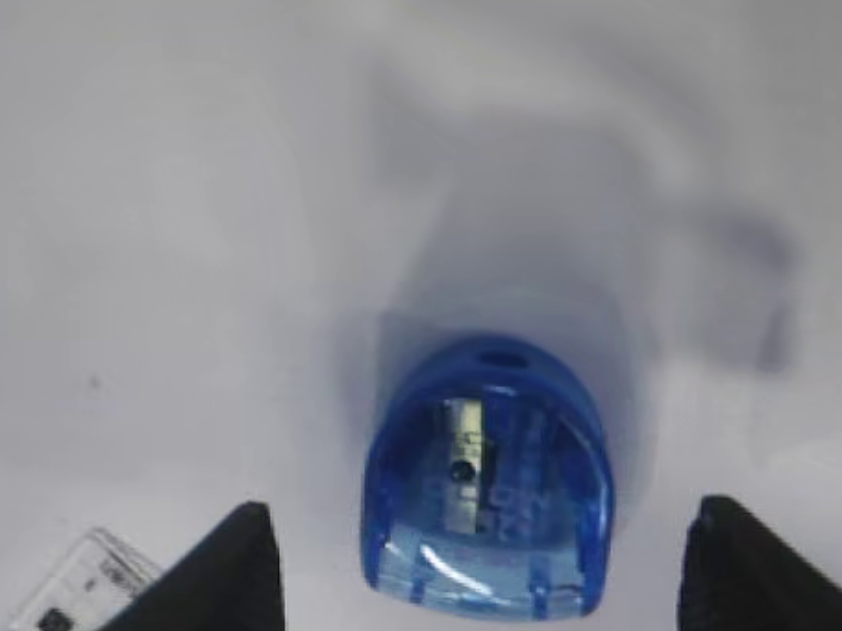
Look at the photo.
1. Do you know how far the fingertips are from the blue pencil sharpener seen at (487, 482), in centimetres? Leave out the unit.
1.0
